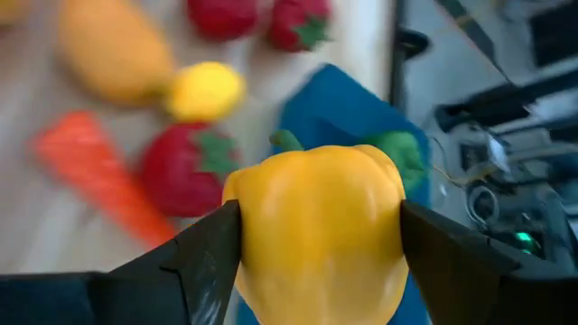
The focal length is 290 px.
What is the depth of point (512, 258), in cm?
6.4
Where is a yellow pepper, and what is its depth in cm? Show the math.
Pixel: (321, 275)
Opposite edges: (242, 229), (399, 229)
Size in the image = 399 - 242 = 157 px
Actual size: about 5.3 cm
Depth = focal length * actual size / size in the image = 290 * 5.3 / 157 = 9.8 cm
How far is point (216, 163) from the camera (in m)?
0.193
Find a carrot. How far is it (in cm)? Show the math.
Pixel: (73, 148)
Opposite edges: (57, 124), (140, 239)
Size in the image = sqrt((140 - 57)^2 + (239 - 124)^2) = 142 px
Actual size: about 8.6 cm
Depth = focal length * actual size / size in the image = 290 * 8.6 / 142 = 17.6 cm
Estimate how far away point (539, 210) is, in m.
2.252
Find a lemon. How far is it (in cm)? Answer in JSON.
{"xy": [209, 86], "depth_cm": 22.0}
